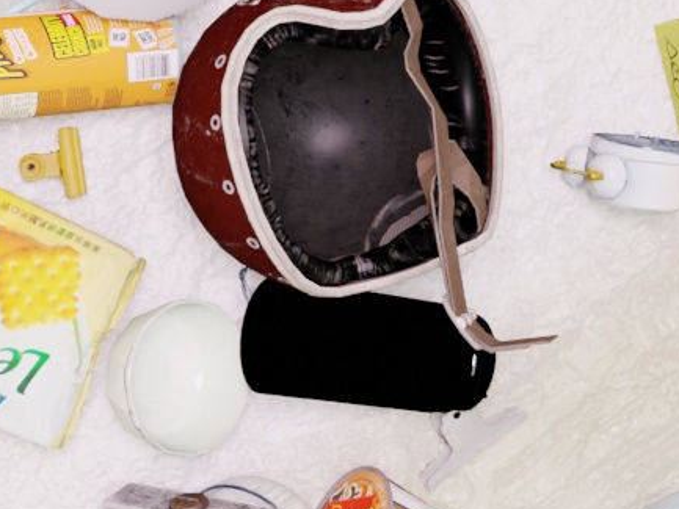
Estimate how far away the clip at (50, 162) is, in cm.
105.8
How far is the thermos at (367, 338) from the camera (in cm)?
108.3
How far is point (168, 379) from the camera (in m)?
1.040
